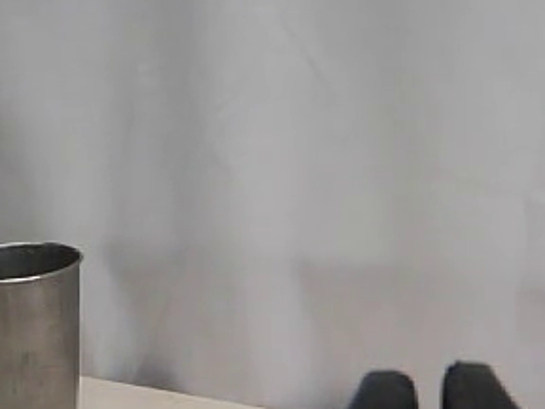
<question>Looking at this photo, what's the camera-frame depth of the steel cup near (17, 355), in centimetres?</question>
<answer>It's about 67.4 centimetres away.</answer>
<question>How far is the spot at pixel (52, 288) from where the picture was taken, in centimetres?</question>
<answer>The depth is 67.0 centimetres.</answer>
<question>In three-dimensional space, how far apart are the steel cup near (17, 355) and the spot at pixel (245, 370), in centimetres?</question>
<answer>Close to 20.5 centimetres.</answer>
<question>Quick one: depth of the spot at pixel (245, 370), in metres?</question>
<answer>Around 0.809 metres.</answer>
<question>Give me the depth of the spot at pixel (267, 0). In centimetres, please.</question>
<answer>Roughly 71.6 centimetres.</answer>
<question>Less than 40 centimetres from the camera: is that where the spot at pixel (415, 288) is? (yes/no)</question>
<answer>No</answer>
